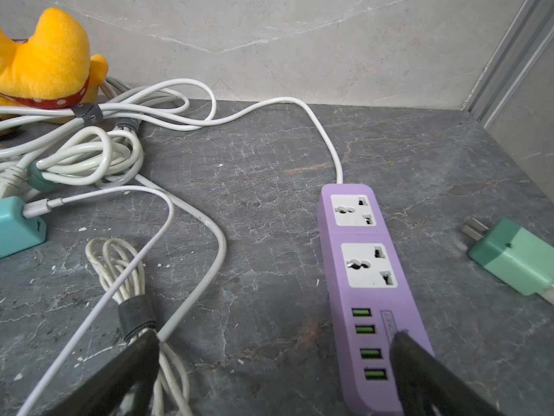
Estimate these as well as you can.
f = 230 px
- If you walked around to the far side and faced the camera, would the purple power strip near (372, 304) be on your left or right relative to the teal plug adapter near (18, 230)?
- left
- Suppose each object is pasted where the other one was. Is the teal plug adapter near (18, 230) now to the right or left of the purple power strip near (372, 304)?
- right
